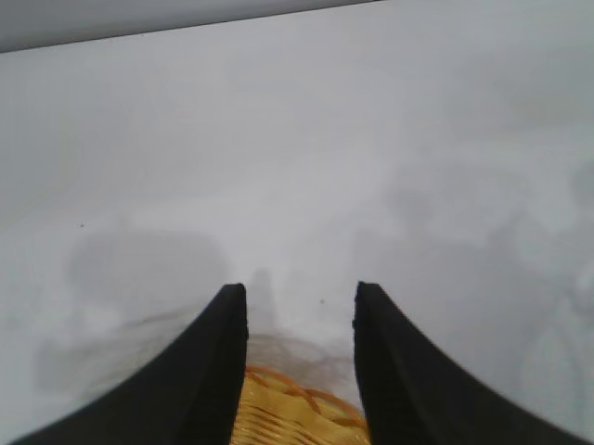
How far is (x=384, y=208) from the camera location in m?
0.29

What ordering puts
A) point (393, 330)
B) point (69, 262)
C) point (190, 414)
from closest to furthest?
point (190, 414)
point (393, 330)
point (69, 262)

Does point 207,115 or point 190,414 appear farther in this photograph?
point 207,115

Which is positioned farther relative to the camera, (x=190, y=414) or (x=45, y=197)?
(x=45, y=197)

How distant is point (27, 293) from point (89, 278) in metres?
0.03

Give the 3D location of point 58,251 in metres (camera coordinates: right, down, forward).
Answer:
(-0.140, 0.024, 0.276)

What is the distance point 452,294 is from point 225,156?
6.39 inches

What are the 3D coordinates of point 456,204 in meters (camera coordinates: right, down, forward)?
(0.093, -0.004, 0.292)

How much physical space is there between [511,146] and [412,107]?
0.225 ft

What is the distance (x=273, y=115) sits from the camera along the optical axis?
0.32 m

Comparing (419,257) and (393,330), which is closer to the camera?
(393,330)

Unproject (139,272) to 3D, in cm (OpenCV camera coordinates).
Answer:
(-9.3, 3.5, 27.3)

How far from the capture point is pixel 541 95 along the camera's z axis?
1.074ft

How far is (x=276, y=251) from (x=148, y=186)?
0.09 m

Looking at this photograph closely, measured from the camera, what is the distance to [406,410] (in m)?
0.07

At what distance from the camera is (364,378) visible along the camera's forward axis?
111mm

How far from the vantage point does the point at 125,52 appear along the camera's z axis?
1.149ft

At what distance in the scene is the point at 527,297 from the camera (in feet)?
0.87

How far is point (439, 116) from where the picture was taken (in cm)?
32.1

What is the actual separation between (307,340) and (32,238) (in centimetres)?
16.9

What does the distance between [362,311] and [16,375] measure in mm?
223

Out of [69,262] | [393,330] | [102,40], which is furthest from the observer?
[102,40]

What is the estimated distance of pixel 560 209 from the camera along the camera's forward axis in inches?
11.26
